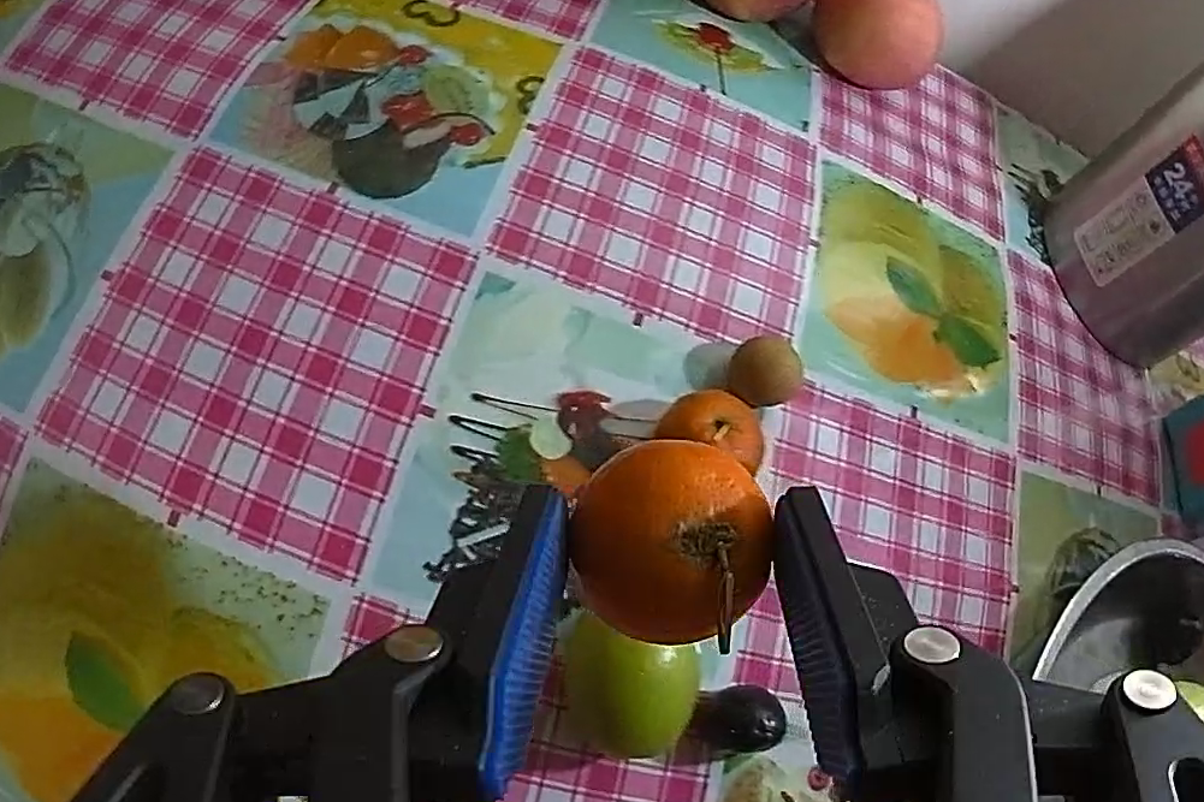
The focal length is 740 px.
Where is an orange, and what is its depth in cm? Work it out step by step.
Position in the image: (706, 416)
Edges: (670, 405), (764, 441)
Apparent size = √((764 - 670)² + (441 - 405)²) = 101 px
Physical size ≈ 3.3 cm
Distance from the camera = focal length × physical size / apparent size = 740 × 3.3 / 101 = 24.2 cm
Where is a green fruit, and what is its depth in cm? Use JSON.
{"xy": [633, 693], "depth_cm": 17.9}
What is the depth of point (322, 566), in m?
0.195
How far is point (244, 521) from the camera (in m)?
0.191
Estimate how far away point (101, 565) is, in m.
0.166
